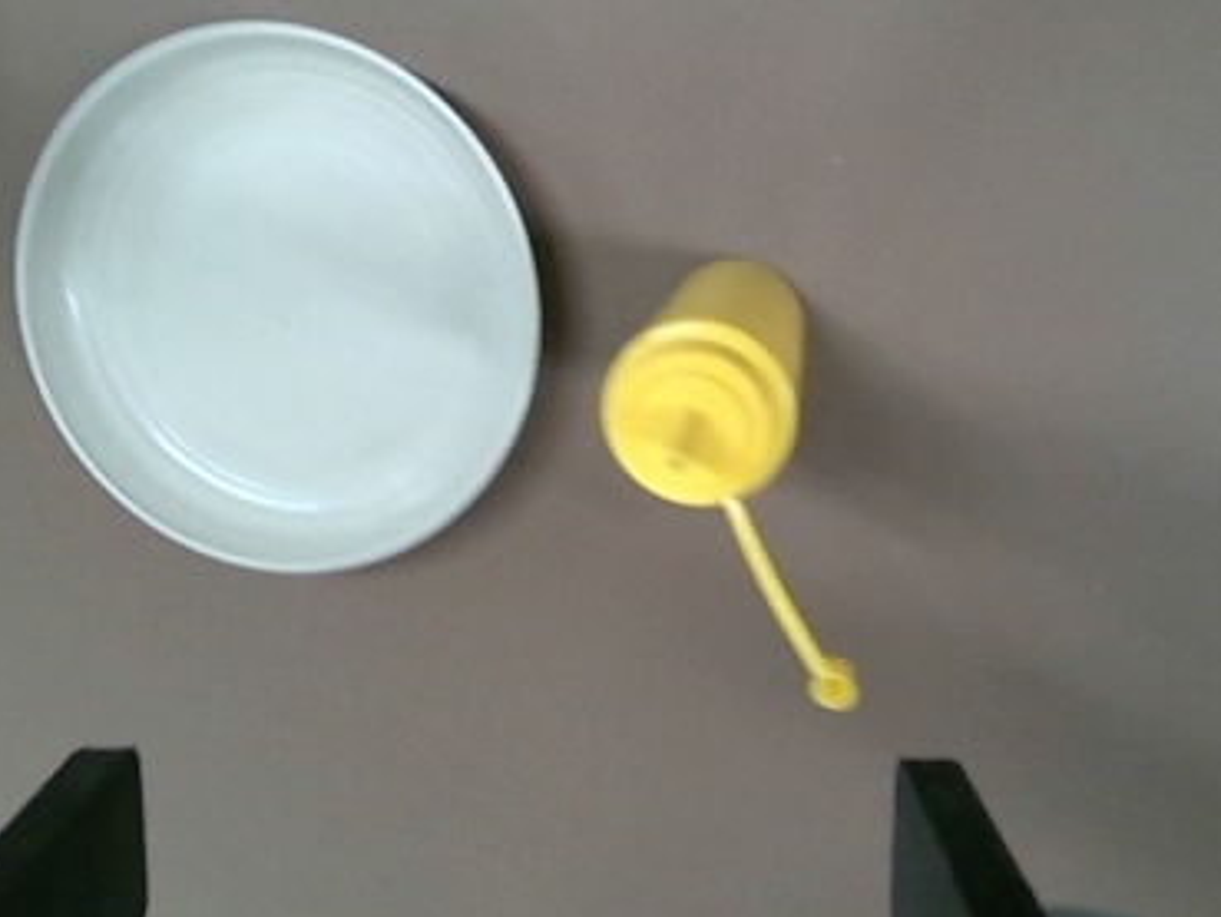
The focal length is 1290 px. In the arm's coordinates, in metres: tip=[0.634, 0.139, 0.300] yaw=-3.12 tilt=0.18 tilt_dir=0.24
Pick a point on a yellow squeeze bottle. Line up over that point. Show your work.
Yellow squeeze bottle: at (699, 395)
Going straight down, the gripper lands at: (671, 475)
Gap right in the image ≈ 0.007 m
Gap up in the image ≈ 0.020 m
Image right, in the arm's axes = (cos(yaw), sin(yaw)) = (cos(-3.12), sin(-3.12)) = (-1.000, -0.022)
Image up, in the arm's axes = (-sin(yaw), cos(yaw)) = (0.022, -1.000)
Move = gap right × image right + gap up × image up = 0.007 × (-1.000, -0.022) + 0.020 × (0.022, -1.000) = (-0.007, -0.020) m
New position = tip + move = (0.634, 0.139) + (-0.007, -0.020) = (0.627, 0.119) m
Length of the move = √((-0.007)² + (-0.020)²) = 0.021 m
Lined up already (within 0.02 m)? 0.021 ≥ 0.02, so no
